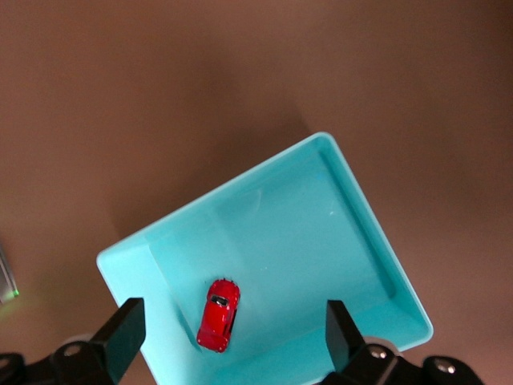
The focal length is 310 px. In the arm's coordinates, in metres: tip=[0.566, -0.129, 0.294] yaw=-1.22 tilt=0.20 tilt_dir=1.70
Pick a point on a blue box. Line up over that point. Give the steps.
Blue box: pixel (291, 230)
Where the gripper would land: (287, 221)
Offset right in the picture ≈ 0.005 m
Offset up in the picture ≈ -0.012 m
Picture right, in the arm's axes = (cos(yaw), sin(yaw)) = (cos(-1.22), sin(-1.22)) = (0.344, -0.939)
Picture up, in the arm's axes = (-sin(yaw), cos(yaw)) = (0.939, 0.344)
Move = offset right × picture right + offset up × picture up = 0.005 × (0.344, -0.939) + (-0.012) × (0.939, 0.344) = (-0.010, -0.009) m
New position = tip + move = (0.566, -0.129) + (-0.010, -0.009) = (0.556, -0.138) m
Length of the move = √((-0.010)² + (-0.009)²) = 0.013 m
Lined up before the move (within 0.02 m)? 0.013 < 0.02, so yes
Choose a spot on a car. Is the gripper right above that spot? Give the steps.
Car: pixel (214, 333)
Where the gripper would land: (287, 221)
Offset right in the picture ≈ -0.099 m
Offset up in the picture ≈ -0.152 m
Picture right, in the arm's axes = (cos(yaw), sin(yaw)) = (cos(-1.22), sin(-1.22)) = (0.344, -0.939)
Picture up, in the arm's axes = (-sin(yaw), cos(yaw)) = (0.939, 0.344)
Move = offset right × picture right + offset up × picture up = -0.099 × (0.344, -0.939) + (-0.152) × (0.939, 0.344) = (-0.177, 0.041) m
New position = tip + move = (0.566, -0.129) + (-0.177, 0.041) = (0.389, -0.088) m
Length of the move = √((-0.177)² + 0.041²) = 0.182 m
Lined up (within 0.02 m)? 0.182 ≥ 0.02, so no
